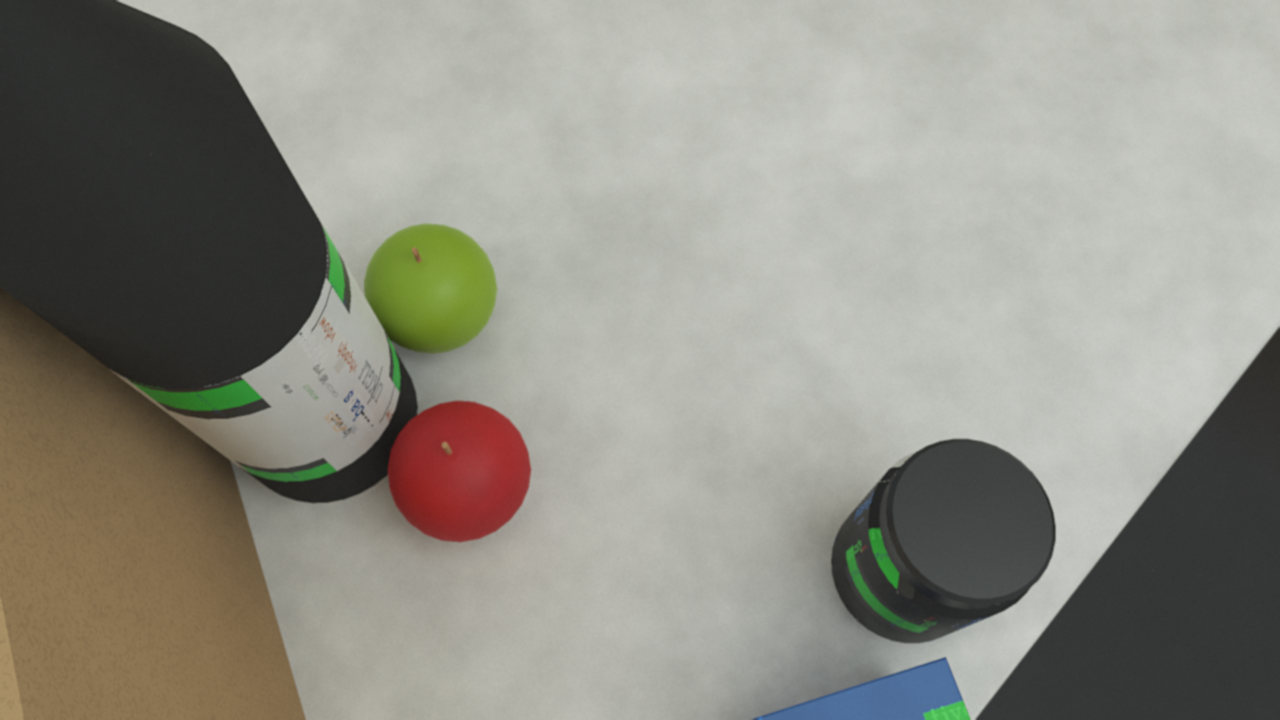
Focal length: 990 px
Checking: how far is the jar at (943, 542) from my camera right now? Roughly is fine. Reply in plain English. Approximately 14 in.
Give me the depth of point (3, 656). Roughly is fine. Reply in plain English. Approximately 9 in.
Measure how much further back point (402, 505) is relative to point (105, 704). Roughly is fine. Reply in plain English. About 6 in.
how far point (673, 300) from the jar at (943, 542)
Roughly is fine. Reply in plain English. Best guess: 8 in.
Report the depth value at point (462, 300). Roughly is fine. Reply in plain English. Approximately 18 in.
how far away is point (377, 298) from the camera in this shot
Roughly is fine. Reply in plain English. I'd say 18 in.
